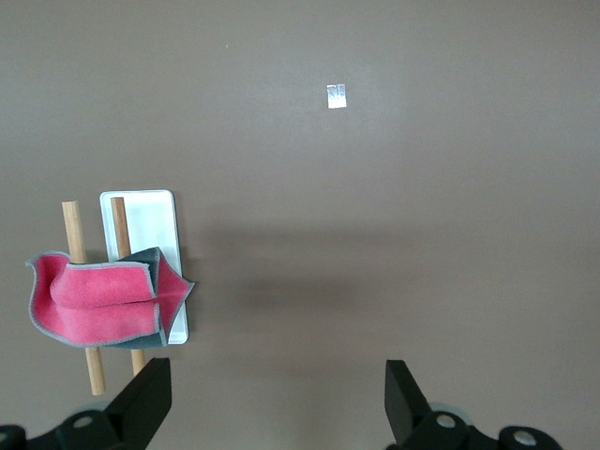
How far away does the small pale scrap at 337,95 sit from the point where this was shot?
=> ~494 mm
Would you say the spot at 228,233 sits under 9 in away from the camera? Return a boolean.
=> false
